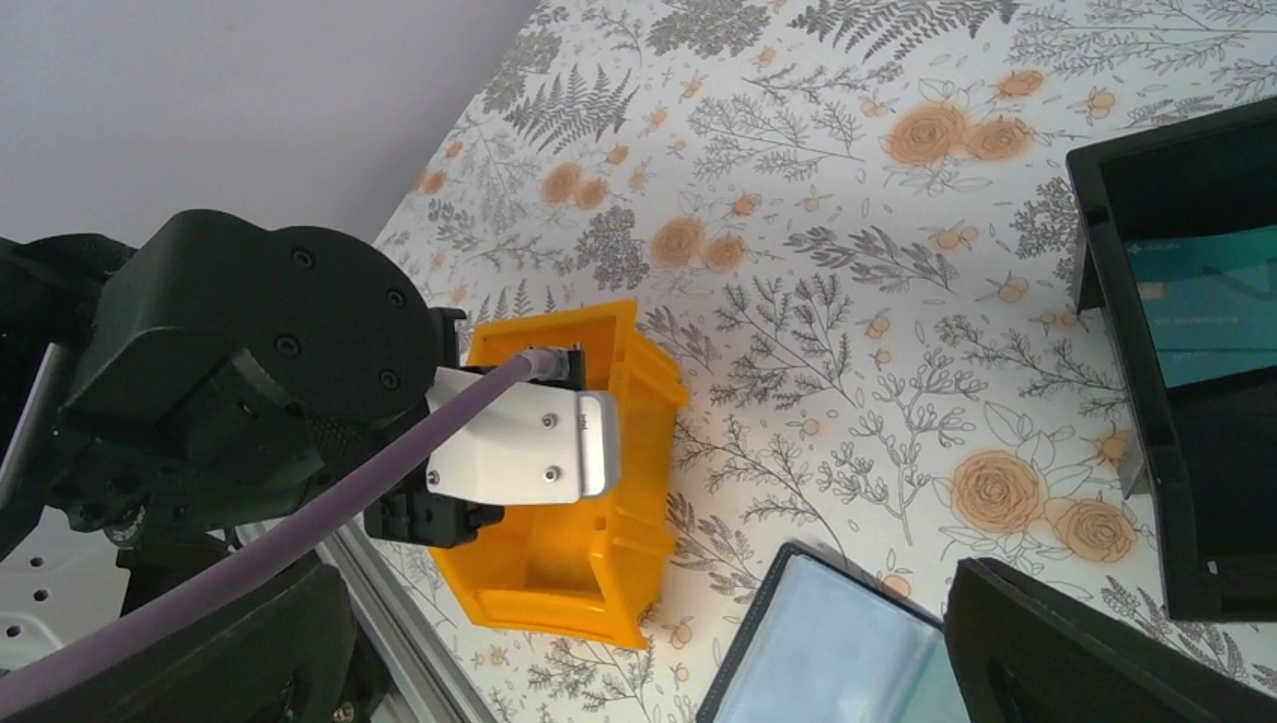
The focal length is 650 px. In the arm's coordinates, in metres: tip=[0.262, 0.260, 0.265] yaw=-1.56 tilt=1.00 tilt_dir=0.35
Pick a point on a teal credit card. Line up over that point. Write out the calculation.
Teal credit card: at (1203, 274)
Spot straight below the gripper: (920, 667)
Error right in the picture ≈ 0.147 m
Error up in the picture ≈ 0.151 m
Picture right, in the arm's axes = (cos(yaw), sin(yaw)) = (cos(-1.56), sin(-1.56)) = (0.011, -1.000)
Picture up, in the arm's axes = (-sin(yaw), cos(yaw)) = (1.000, 0.011)
Move = error right · picture right + error up · picture up = 0.147 · (0.011, -1.000) + 0.151 · (1.000, 0.011) = (0.153, -0.145) m
New position = tip + move = (0.262, 0.260) + (0.153, -0.145) = (0.415, 0.115) m
Distance to move = √(0.153² + (-0.145)²) = 0.211 m
Lined up to begin with (within 0.02 m)? 0.211 ≥ 0.02, so no
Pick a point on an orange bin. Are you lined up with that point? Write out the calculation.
Orange bin: at (556, 573)
Spot straight below the gripper: (920, 667)
Error right in the picture ≈ -0.205 m
Error up in the picture ≈ 0.058 m
Picture right, in the arm's axes = (cos(yaw), sin(yaw)) = (cos(-1.56), sin(-1.56)) = (0.011, -1.000)
Picture up, in the arm's axes = (-sin(yaw), cos(yaw)) = (1.000, 0.011)
Move = error right · picture right + error up · picture up = -0.205 · (0.011, -1.000) + 0.058 · (1.000, 0.011) = (0.056, 0.206) m
New position = tip + move = (0.262, 0.260) + (0.056, 0.206) = (0.318, 0.466) m
Distance to move = √(0.056² + 0.206²) = 0.213 m
Lined up (within 0.02 m)? 0.213 ≥ 0.02, so no
